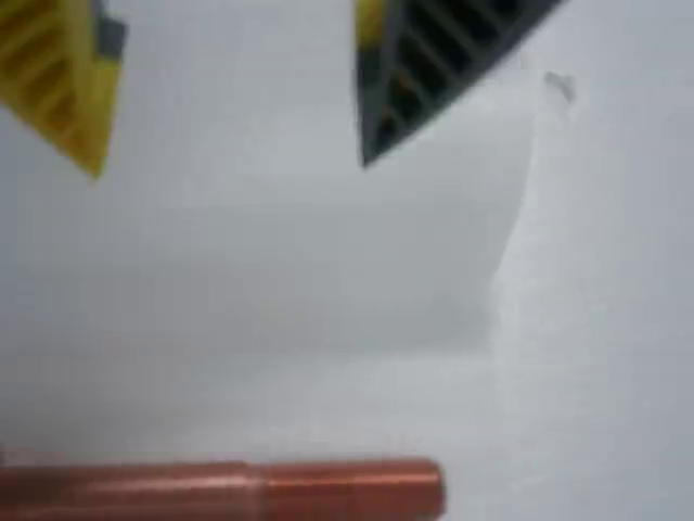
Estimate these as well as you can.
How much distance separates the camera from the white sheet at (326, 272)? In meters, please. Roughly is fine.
It's 0.17 meters away.

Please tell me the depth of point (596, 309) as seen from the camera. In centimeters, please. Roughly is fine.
I'd say 17 centimeters.

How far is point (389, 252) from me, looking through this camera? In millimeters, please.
I'd say 168 millimeters.

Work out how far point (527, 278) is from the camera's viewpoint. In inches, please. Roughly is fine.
The camera is 7 inches from point (527, 278).

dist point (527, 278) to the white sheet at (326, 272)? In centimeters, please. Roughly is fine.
That's roughly 7 centimeters.

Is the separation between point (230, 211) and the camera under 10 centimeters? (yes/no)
no

